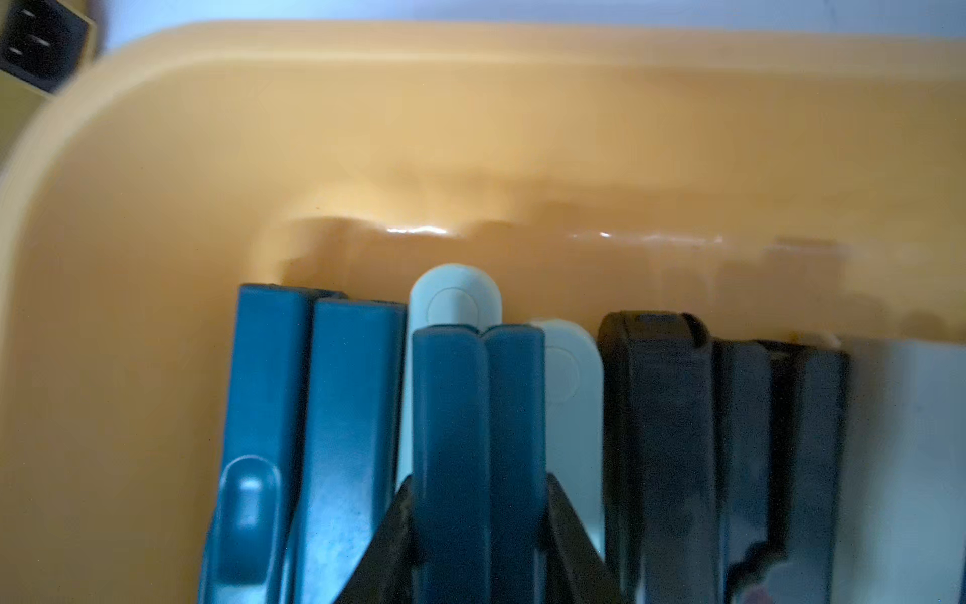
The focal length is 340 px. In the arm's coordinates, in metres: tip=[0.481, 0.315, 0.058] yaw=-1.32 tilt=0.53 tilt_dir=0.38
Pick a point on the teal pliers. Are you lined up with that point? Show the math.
Teal pliers: at (574, 433)
Going straight down, the gripper lands at: (482, 491)
Error right in the image ≈ 0.026 m
Error up in the image ≈ 0.013 m
Image right, in the arm's axes = (cos(yaw), sin(yaw)) = (cos(-1.32), sin(-1.32)) = (0.248, -0.969)
Image up, in the arm's axes = (-sin(yaw), cos(yaw)) = (0.969, 0.248)
Move = error right · image right + error up · image up = 0.026 · (0.248, -0.969) + 0.013 · (0.969, 0.248) = (0.019, -0.022) m
New position = tip + move = (0.481, 0.315) + (0.019, -0.022) = (0.500, 0.293) m
Distance to move = √(0.019² + (-0.022)²) = 0.029 m
Lined up (within 0.02 m)? 0.029 ≥ 0.02, so no
